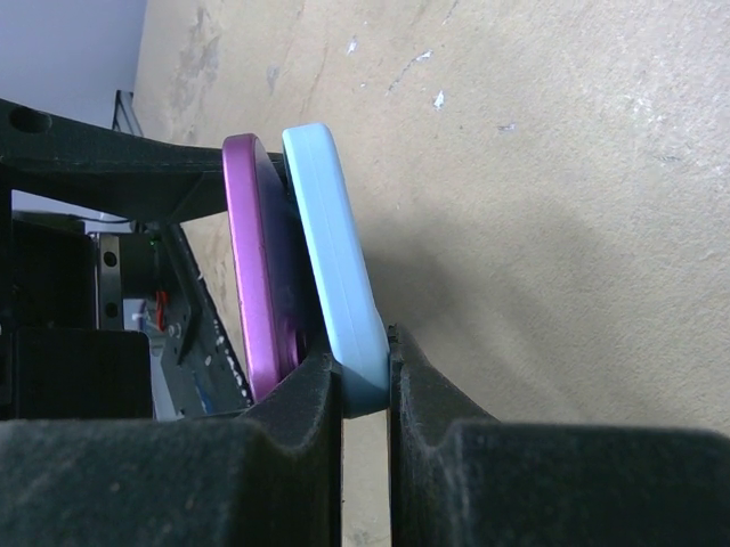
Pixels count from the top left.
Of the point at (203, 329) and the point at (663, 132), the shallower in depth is the point at (663, 132).
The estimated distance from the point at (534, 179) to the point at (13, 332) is 6.6in.
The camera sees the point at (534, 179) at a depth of 6.3in.
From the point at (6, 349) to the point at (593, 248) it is 7.0in.
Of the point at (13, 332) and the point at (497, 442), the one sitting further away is the point at (13, 332).
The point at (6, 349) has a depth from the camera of 5.9in.
